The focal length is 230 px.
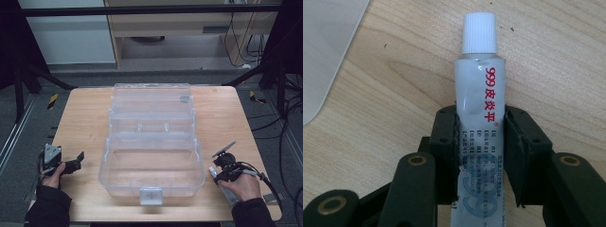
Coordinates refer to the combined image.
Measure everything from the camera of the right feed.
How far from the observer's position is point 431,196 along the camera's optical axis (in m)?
0.055

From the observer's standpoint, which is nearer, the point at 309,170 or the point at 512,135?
the point at 512,135

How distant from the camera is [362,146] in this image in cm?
11.7

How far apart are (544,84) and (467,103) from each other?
4.6 centimetres

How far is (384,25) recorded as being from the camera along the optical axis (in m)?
0.109

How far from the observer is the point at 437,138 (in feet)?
0.241

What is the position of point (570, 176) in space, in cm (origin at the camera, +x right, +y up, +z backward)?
(3.2, -1.7, -6.1)

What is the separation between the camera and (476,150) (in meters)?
0.083

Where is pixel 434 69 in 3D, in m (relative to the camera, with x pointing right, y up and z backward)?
(-0.010, 0.021, -0.110)

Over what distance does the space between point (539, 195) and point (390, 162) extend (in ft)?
0.245

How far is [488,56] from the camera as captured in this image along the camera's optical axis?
80 millimetres

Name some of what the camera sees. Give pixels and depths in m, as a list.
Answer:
- white ointment tube (479, 110): 0.082 m

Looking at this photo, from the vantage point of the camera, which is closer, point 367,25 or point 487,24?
point 487,24

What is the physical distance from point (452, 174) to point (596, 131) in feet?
0.256

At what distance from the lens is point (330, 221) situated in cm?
5.2

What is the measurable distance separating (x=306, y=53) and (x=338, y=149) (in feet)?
0.167

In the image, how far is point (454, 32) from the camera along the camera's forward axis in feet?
0.350
